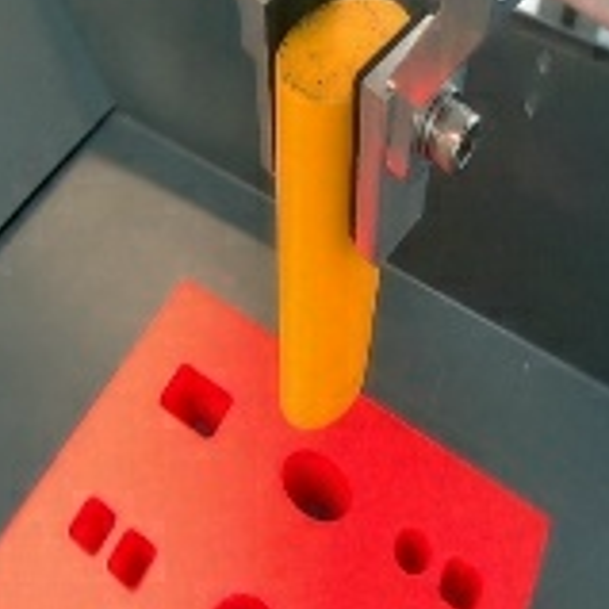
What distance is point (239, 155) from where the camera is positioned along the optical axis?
46.6 cm

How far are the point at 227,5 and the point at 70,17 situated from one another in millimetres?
155

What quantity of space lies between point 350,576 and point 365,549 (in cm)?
1.3

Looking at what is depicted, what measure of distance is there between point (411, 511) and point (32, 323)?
0.27 metres

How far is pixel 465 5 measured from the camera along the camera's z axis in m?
0.10

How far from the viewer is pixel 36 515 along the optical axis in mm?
294

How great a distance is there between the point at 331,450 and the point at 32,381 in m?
0.20

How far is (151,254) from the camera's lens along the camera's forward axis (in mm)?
437

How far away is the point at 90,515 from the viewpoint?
303 mm

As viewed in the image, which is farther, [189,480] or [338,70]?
[189,480]

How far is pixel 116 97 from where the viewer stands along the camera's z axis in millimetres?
502

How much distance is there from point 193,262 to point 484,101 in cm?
21.5

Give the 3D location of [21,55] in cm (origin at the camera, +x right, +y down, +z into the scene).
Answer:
(-21.8, -14.4, 45.9)

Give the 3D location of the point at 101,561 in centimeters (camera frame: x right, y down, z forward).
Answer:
(-9.7, 9.2, 28.4)

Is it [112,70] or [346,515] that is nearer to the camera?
[346,515]

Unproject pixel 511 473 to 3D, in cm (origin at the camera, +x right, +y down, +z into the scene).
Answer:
(12.7, 7.7, 36.4)

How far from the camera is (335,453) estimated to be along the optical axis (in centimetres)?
31.3

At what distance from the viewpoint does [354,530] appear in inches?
11.59

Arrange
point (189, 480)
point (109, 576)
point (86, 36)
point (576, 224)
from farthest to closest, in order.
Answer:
point (86, 36) → point (576, 224) → point (189, 480) → point (109, 576)

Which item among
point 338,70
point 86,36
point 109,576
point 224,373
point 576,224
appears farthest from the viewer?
point 86,36

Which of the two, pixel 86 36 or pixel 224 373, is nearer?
pixel 224 373

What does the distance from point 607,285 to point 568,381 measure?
2.21 inches

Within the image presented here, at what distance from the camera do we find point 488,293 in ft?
1.34
